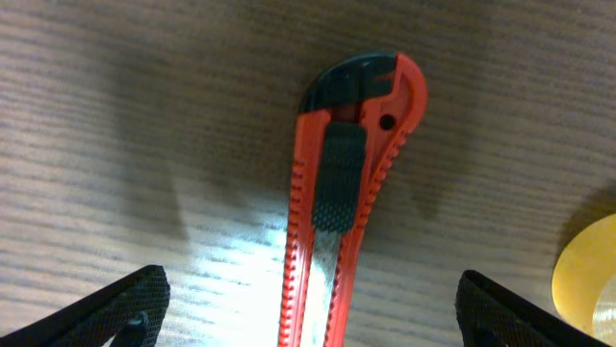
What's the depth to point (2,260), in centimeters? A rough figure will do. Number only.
11

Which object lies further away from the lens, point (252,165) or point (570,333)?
point (252,165)

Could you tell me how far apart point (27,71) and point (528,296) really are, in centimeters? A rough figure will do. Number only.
20

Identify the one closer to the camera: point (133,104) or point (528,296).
point (133,104)

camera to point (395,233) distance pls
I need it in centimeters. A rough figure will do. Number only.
12

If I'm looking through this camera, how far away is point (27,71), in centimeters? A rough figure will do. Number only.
9

